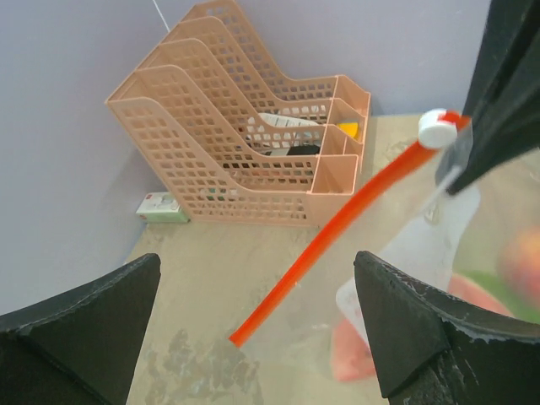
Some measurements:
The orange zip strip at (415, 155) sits 3.5 inches from the gripper's fingertips.
